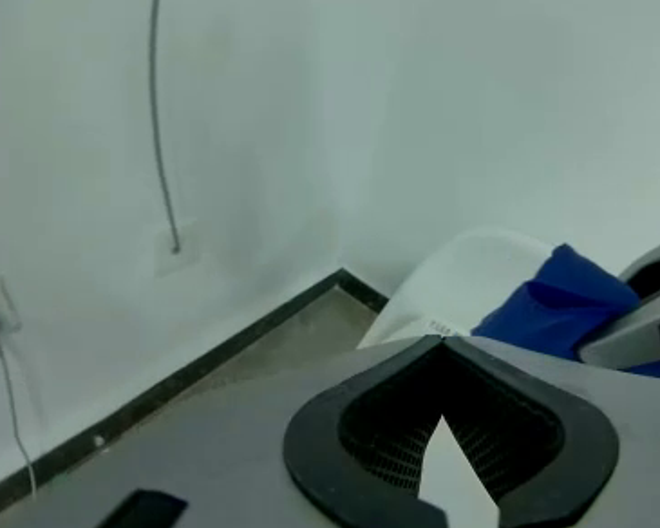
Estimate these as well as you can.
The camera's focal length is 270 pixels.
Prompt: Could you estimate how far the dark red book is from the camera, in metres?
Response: Dark red book not found.

Prompt: At which pixel can you see the cloth, and how far away, in metres?
Response: (565, 297), 0.124 m

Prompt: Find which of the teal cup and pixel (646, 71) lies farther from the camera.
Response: Not in frame.

